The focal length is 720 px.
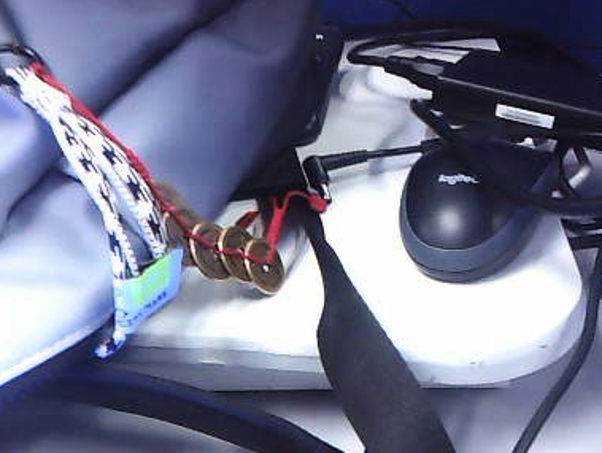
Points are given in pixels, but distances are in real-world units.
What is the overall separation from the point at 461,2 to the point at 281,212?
15.48 inches

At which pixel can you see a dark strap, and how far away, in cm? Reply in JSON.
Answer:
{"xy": [378, 388], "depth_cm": 23.4}

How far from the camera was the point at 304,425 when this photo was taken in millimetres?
313

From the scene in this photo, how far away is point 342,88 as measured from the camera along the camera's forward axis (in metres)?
0.521

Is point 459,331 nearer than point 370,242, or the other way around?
point 459,331

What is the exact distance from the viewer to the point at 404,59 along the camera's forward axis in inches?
19.23

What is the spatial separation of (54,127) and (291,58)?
0.130 metres

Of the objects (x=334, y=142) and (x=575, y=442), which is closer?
(x=575, y=442)

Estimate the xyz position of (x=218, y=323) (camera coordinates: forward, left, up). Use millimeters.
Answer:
(297, 34, -40)

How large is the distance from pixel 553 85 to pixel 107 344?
0.295 metres

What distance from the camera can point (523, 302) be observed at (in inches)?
11.04

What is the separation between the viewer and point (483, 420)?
1.004ft

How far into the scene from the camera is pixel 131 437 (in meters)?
0.322

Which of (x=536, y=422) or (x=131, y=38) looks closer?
(x=536, y=422)

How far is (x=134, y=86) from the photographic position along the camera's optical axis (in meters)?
0.306

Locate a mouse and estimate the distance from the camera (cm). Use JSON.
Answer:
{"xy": [466, 204], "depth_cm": 29.6}

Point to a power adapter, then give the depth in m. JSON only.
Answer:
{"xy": [545, 91], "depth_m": 0.416}

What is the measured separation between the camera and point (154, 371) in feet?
0.990

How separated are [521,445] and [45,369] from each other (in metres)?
0.165

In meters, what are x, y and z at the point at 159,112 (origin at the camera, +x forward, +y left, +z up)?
(0.302, 0.058, 0.047)
